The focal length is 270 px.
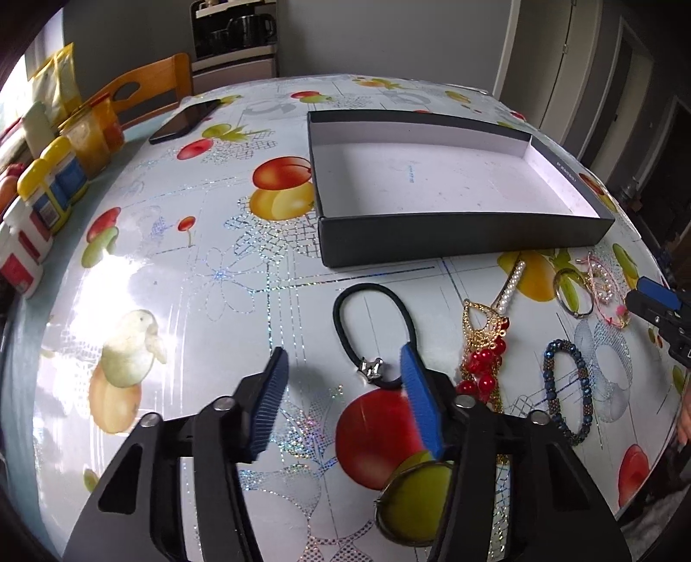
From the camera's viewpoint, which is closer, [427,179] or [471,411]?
[471,411]

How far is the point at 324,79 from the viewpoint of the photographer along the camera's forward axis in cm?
45.0

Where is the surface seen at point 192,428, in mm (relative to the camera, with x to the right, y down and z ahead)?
(-50, 46, 66)

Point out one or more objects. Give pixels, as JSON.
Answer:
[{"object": "dark blue beaded bracelet", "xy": [580, 410]}, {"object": "black elastic hair tie", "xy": [345, 302]}]

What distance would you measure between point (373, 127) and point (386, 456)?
0.924ft

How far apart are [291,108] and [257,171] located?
19.4 cm

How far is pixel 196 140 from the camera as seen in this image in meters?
0.283

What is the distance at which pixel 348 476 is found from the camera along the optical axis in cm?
9.9

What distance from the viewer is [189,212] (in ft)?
0.640

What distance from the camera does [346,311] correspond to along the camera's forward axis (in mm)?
148

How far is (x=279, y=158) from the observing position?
0.793ft

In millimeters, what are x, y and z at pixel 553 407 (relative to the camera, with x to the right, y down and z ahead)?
(120, 70, 107)

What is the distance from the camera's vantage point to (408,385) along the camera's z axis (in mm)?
107

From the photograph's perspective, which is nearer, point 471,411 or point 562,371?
point 471,411

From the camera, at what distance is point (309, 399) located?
12.0cm

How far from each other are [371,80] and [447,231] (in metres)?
0.530

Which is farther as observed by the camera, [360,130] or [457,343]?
[360,130]

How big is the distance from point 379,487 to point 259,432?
67 millimetres
